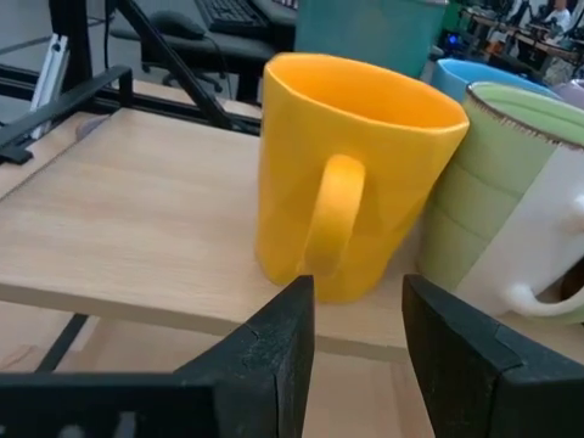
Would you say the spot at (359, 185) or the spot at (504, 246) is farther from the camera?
the spot at (504, 246)
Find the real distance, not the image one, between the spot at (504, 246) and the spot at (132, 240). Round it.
around 18 cm
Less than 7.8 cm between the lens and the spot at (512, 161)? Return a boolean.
false
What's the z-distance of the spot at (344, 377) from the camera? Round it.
around 33 cm
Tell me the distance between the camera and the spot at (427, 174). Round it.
around 15 cm
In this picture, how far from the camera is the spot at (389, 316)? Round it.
around 20 cm
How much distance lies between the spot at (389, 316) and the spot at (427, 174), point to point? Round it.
around 8 cm
